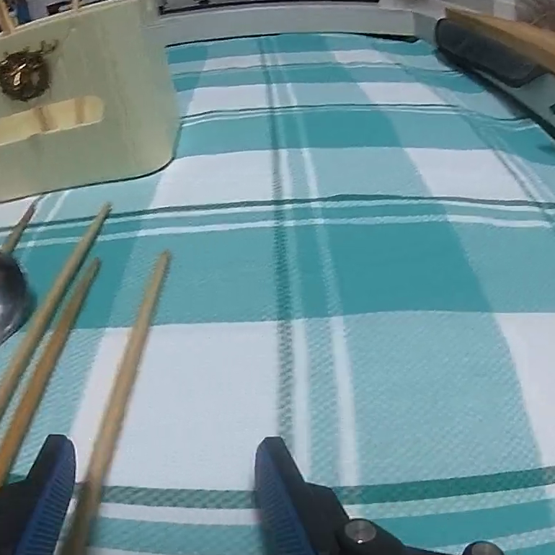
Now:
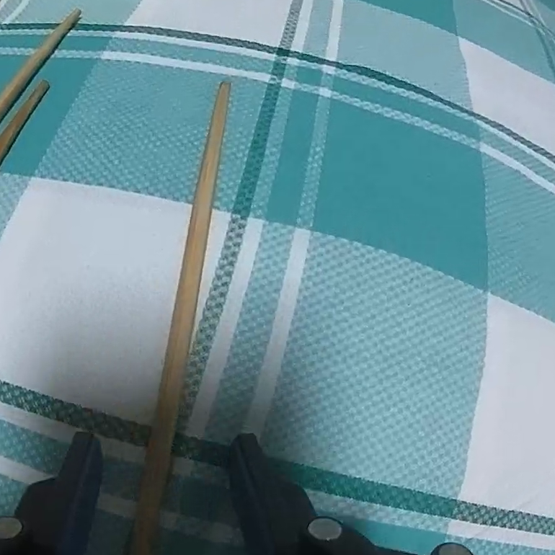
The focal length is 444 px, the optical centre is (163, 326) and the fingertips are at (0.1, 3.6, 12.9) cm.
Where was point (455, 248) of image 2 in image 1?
[456, 291]
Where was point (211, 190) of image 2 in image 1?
[256, 309]
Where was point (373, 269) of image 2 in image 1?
[398, 326]
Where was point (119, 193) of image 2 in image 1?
[183, 326]
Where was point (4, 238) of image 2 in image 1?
[92, 376]
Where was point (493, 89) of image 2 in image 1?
[443, 174]
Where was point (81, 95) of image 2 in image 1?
[129, 264]
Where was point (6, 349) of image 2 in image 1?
[105, 459]
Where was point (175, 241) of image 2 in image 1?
[239, 350]
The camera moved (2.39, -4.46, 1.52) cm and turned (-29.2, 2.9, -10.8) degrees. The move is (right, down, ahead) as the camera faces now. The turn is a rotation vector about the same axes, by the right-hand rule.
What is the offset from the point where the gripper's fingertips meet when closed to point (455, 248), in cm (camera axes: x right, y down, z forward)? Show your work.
In image 1: (456, 291)
Lens distortion: too large to triangulate
Depth ≈ 13.8 cm
Right of the camera ≈ 11.0 cm
Down from the camera ≈ -2.9 cm
Offset = (right, down, depth) - fingertips = (11.0, -2.9, 13.8) - (0.1, 3.6, 12.9) = (10.9, -6.5, 0.9) cm
Between the fingers? no
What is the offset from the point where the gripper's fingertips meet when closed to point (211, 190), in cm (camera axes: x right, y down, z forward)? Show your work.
In image 1: (256, 309)
Lens distortion: small
Without the rotation = (256, 309) rotated by (29.2, -2.9, 10.8) degrees = (271, 78)
Shift in y = 78 - 190 = -112 px
Pixels from centre = 78 - 326 = -248 px
Depth = (focal length × move down - pixels from centre × move ahead) / shift = (444 × (-4.46) - (-248) × 1.52) / (-112) = (-1980.24 - (-376.96)) / (-112) = -1603.28 / (-112) = 14.3 cm
Right of the camera ≈ 1.6 cm
Down from the camera ≈ -4.6 cm
Offset = (right, down, depth) - fingertips = (1.6, -4.6, 14.3) - (0.1, 3.6, 12.9) = (1.5, -8.2, 1.4) cm
Between the fingers? no
